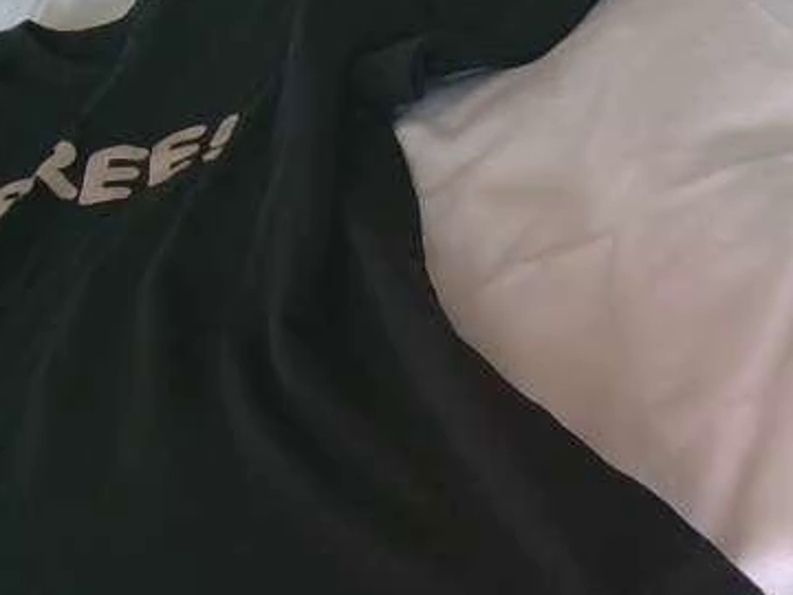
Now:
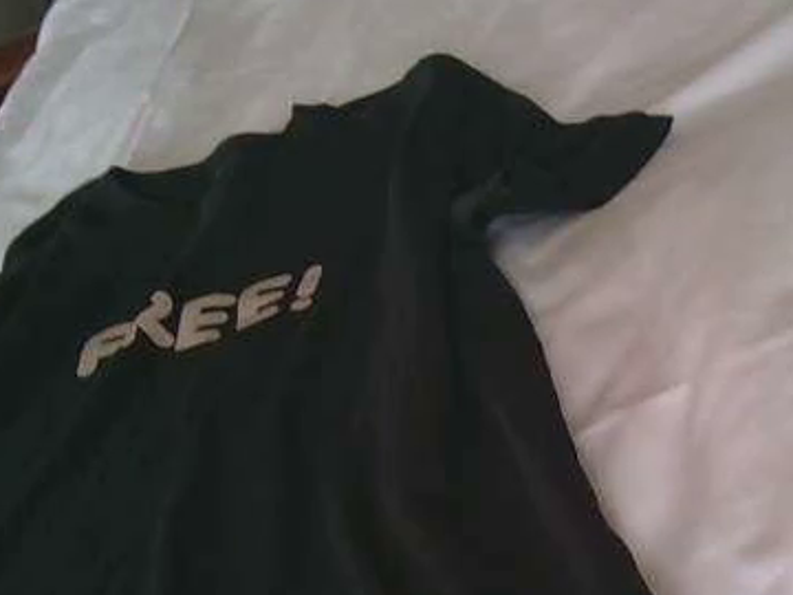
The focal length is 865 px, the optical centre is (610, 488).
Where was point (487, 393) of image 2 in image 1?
[389, 252]
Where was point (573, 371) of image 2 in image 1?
[485, 224]
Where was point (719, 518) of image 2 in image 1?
[634, 373]
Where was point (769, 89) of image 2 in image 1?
out of view
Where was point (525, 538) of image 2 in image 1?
[419, 402]
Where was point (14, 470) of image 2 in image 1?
out of view
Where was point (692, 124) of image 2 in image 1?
out of view
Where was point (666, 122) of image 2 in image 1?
out of view
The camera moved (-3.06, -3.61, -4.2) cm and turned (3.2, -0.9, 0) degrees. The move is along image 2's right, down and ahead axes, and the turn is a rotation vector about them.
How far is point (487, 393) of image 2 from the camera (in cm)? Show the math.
Match in image 1: (389, 252)
Lens distortion: small
Without the rotation = (389, 252) rotated by (-3.2, 0.9, 0) degrees = (406, 304)
Parallax in y = 304 - 393 = -89 px
Pixels from centre = 304 - 488 = -184 px
Depth = (focal length * move down - pixels from centre * move ahead) / parallax = (865 * (-3.61) - (-184) * (-4.2)) / (-89) = (-3122.65 - 772.8) / (-89) = -3895.45 / (-89) = 43.8 cm
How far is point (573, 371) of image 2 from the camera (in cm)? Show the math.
Match in image 1: (485, 224)
Lens distortion: small
Without the rotation = (485, 224) rotated by (-3.2, 0.9, 0) degrees = (501, 276)
Parallax in y = 276 - 371 = -95 px
Pixels from centre = 276 - 488 = -212 px
Depth = (focal length * move down - pixels from centre * move ahead) / parallax = (865 * (-3.61) - (-212) * (-4.2)) / (-95) = (-3122.65 - 890.4) / (-95) = -4013.05 / (-95) = 42.2 cm
